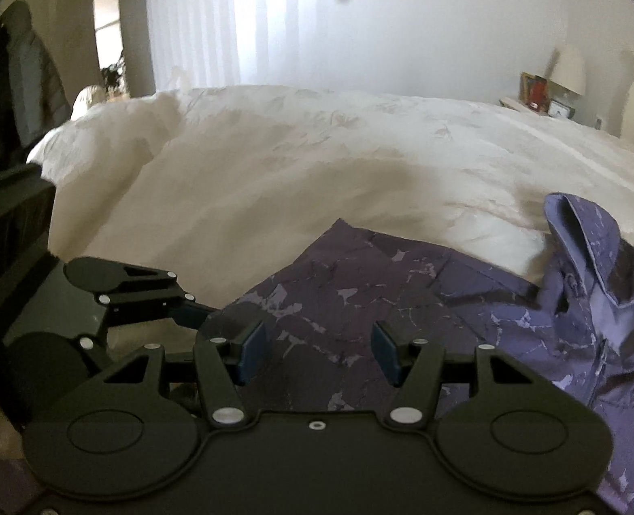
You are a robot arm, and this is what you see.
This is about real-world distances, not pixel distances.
The straight-line distance between the spot at (296, 33) and the spot at (303, 222) is 47.6 in.
The segment joining the spot at (334, 35) and the spot at (111, 200) has a length of 47.5 in.
In camera coordinates, the spot at (313, 50) has a depth of 43.7 in.
Looking at the spot at (533, 174) and the spot at (303, 222), the camera sits closer to the spot at (303, 222).
The extra depth of the spot at (334, 35) over the spot at (111, 200) is 29.0 in.
